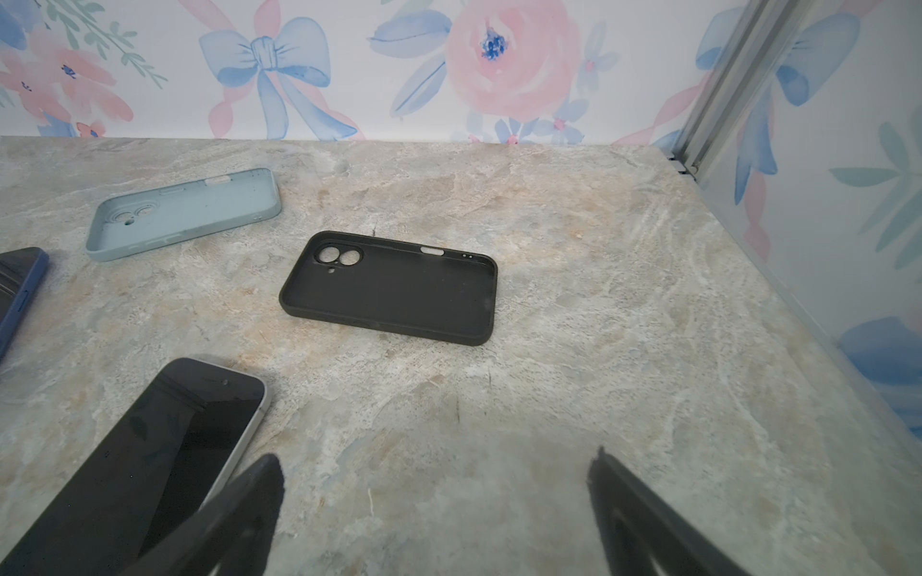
Operator: Suppose two grippers wait at opposite side edges of the image. Which one, left or right, has the longer reach to the dark phone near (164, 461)?
Robot: right
Operator: For someone looking through this camera's viewfinder, is the dark phone on their left or right?
Robot: left
